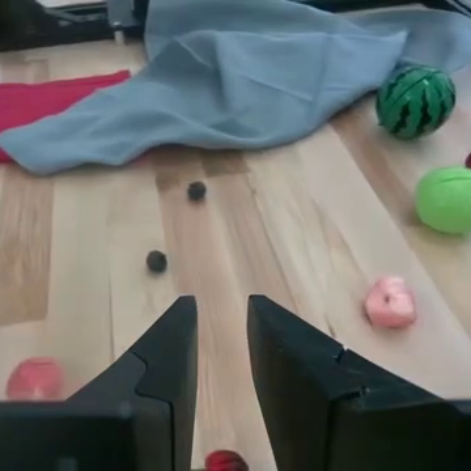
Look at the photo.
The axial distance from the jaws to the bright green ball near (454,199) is 19 cm.
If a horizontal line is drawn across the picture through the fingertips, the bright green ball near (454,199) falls above it.
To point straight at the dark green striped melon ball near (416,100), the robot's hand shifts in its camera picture up.
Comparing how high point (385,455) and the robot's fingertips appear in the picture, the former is lower.
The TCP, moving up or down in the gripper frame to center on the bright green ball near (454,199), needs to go 2 cm down.
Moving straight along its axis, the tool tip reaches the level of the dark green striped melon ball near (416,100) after 27 cm.
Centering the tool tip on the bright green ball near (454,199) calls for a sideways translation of 18 cm right.
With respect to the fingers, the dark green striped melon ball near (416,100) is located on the right.
